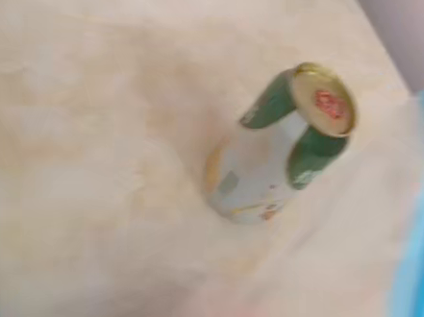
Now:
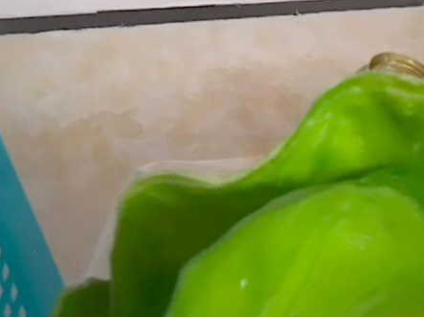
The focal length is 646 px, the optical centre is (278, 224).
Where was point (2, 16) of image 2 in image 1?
out of view
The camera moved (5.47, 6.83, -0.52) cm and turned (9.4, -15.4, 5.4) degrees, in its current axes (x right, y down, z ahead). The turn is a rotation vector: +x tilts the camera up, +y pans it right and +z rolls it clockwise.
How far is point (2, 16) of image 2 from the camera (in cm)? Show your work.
Match in image 1: out of view, so can't triangulate
Depth by eye ≈ 52.3 cm
